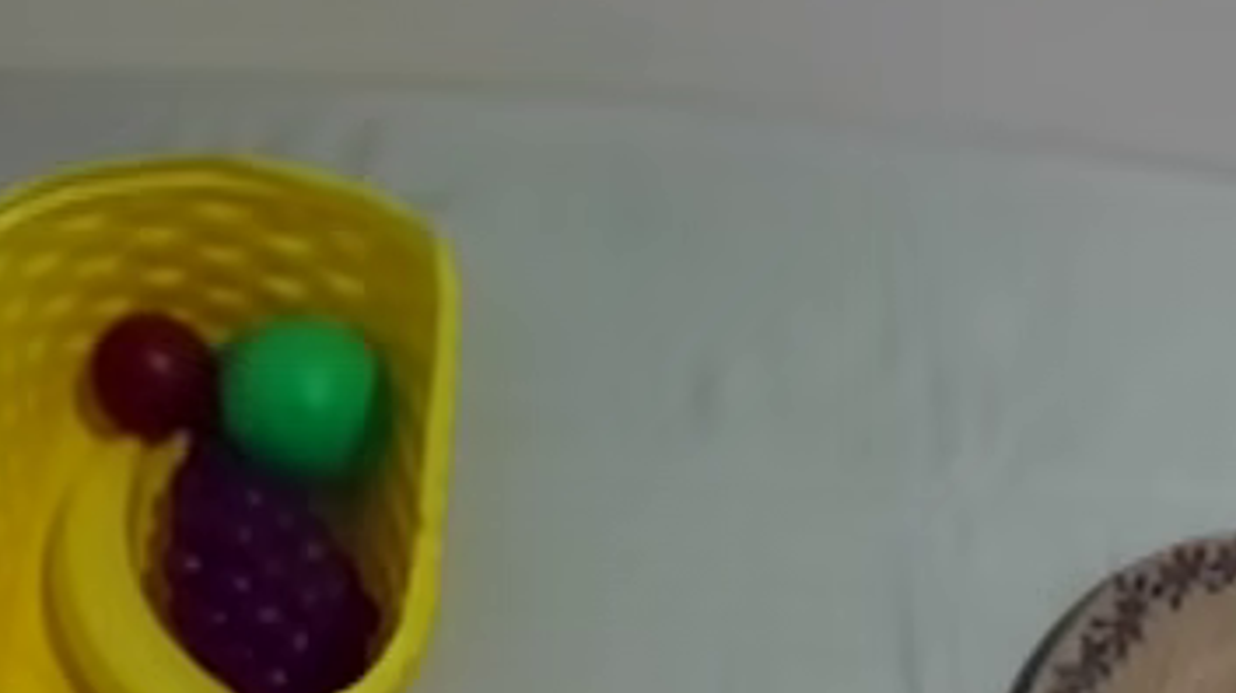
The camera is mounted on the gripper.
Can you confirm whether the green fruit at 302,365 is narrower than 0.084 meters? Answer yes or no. yes
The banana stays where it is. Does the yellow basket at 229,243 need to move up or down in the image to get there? down
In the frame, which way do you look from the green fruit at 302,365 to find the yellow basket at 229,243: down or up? up
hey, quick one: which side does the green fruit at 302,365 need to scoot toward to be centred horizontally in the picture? right
